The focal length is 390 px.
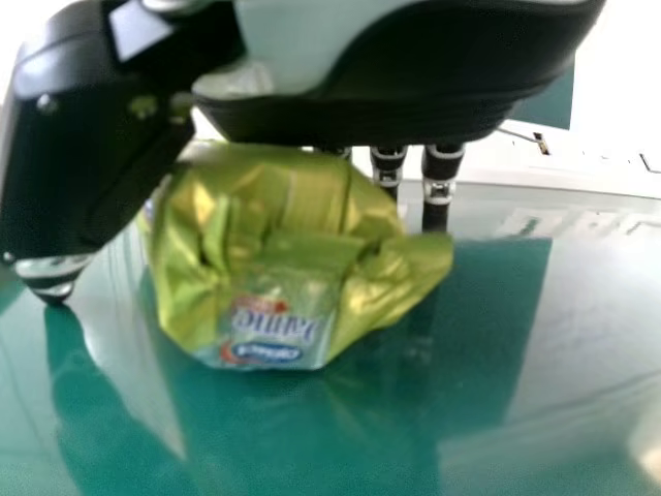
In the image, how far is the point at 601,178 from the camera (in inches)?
20.92

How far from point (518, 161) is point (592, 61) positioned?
310mm

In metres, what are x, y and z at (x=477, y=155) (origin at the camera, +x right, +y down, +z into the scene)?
(0.164, -0.122, 0.487)

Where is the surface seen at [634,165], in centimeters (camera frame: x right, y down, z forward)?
(49.7, -14.6, 57.3)

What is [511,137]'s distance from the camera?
513 millimetres

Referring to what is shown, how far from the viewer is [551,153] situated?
0.522 metres

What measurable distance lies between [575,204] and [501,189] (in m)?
0.094

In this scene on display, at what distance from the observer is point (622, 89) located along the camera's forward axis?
60.5 cm

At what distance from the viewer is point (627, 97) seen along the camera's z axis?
0.611 metres

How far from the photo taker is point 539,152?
51.6cm

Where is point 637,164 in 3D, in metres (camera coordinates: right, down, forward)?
(0.510, -0.150, 0.578)

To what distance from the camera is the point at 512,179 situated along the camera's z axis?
19.59 inches

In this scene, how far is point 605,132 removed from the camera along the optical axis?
0.614 meters

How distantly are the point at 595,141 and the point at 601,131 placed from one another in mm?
61

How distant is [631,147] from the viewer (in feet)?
1.995
